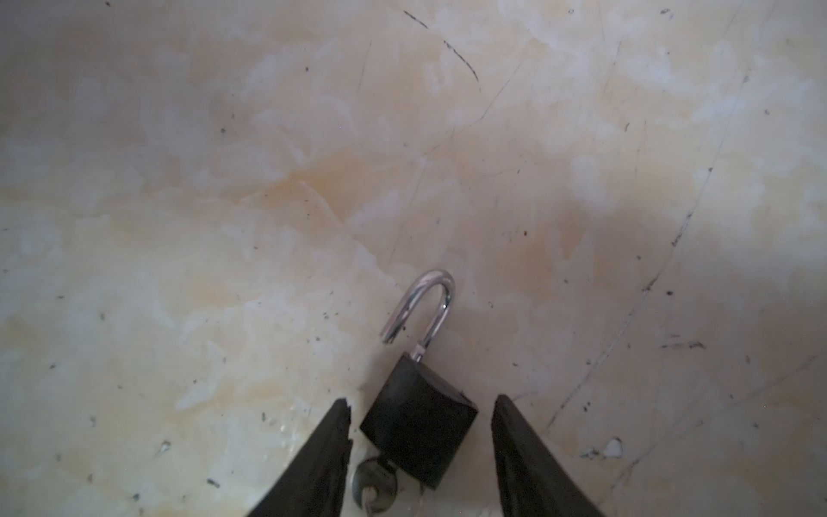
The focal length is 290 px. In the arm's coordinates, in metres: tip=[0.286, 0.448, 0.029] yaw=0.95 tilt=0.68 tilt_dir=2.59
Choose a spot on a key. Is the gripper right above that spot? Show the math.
Key: at (374, 481)
Spot straight below the gripper: (416, 415)
Gap right in the image ~ -0.016 m
Gap up in the image ~ -0.022 m
Image right, in the arm's axes = (cos(yaw), sin(yaw)) = (cos(0.95), sin(0.95)) = (0.582, 0.813)
Image up, in the arm's axes = (-sin(yaw), cos(yaw)) = (-0.813, 0.582)
Move = gap right * image right + gap up * image up = -0.016 * (0.582, 0.813) + (-0.022) * (-0.813, 0.582) = (0.009, -0.026) m
Target = tip + move = (0.286, 0.448) + (0.009, -0.026) = (0.295, 0.422) m
Length of the move = sqrt(0.009**2 + (-0.026)**2) = 0.028 m
Lined up (within 0.02 m)? 0.028 >= 0.02, so no
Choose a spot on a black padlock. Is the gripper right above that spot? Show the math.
Black padlock: at (418, 432)
Spot straight below the gripper: (416, 415)
Gap right in the image ~ 0.001 m
Gap up in the image ~ -0.004 m
Image right, in the arm's axes = (cos(yaw), sin(yaw)) = (cos(0.95), sin(0.95)) = (0.582, 0.813)
Image up, in the arm's axes = (-sin(yaw), cos(yaw)) = (-0.813, 0.582)
Move = gap right * image right + gap up * image up = 0.001 * (0.582, 0.813) + (-0.004) * (-0.813, 0.582) = (0.004, -0.002) m
Target = tip + move = (0.286, 0.448) + (0.004, -0.002) = (0.290, 0.446) m
Length of the move = sqrt(0.004**2 + (-0.002)**2) = 0.004 m
Lined up (within 0.02 m)? 0.004 < 0.02, so yes
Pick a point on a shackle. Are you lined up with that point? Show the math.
Shackle: at (425, 304)
Spot straight below the gripper: (416, 415)
Gap right in the image ~ 0.003 m
Gap up in the image ~ 0.035 m
Image right, in the arm's axes = (cos(yaw), sin(yaw)) = (cos(0.95), sin(0.95)) = (0.582, 0.813)
Image up, in the arm's axes = (-sin(yaw), cos(yaw)) = (-0.813, 0.582)
Move = gap right * image right + gap up * image up = 0.003 * (0.582, 0.813) + 0.035 * (-0.813, 0.582) = (-0.027, 0.023) m
Target = tip + move = (0.286, 0.448) + (-0.027, 0.023) = (0.259, 0.471) m
Length of the move = sqrt((-0.027)**2 + 0.023**2) = 0.035 m
Lined up (within 0.02 m)? 0.035 >= 0.02, so no
